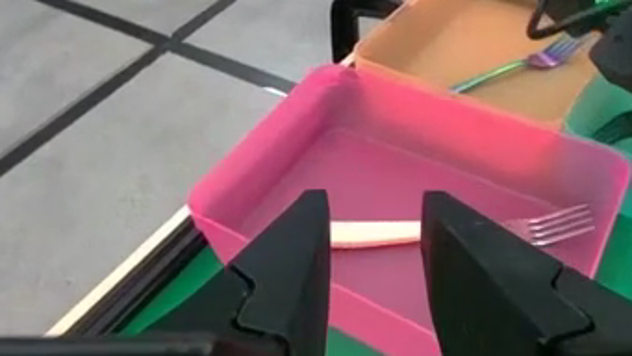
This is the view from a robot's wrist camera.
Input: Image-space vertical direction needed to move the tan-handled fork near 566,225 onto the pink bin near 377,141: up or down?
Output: Up
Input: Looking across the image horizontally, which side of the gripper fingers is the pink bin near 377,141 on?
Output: Right
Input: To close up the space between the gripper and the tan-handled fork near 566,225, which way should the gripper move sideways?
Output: Right
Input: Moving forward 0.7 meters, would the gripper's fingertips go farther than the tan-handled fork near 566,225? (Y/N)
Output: Y
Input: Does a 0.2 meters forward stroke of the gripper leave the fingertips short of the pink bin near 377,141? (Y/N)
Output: Y
